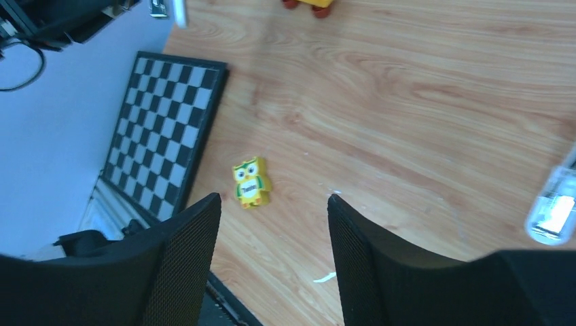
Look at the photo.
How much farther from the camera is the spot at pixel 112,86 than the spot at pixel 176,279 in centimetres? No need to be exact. 58
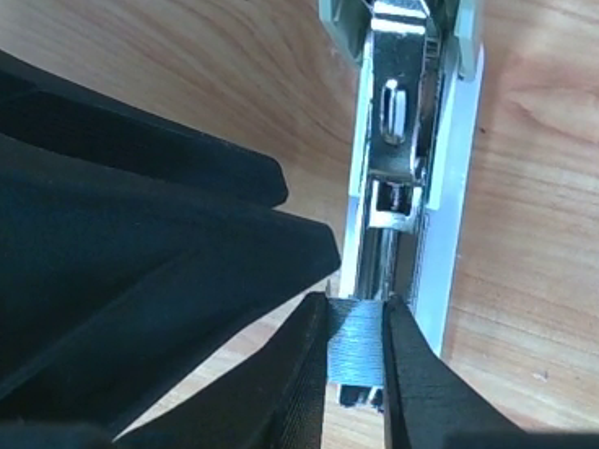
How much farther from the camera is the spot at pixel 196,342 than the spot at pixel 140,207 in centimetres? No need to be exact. 2
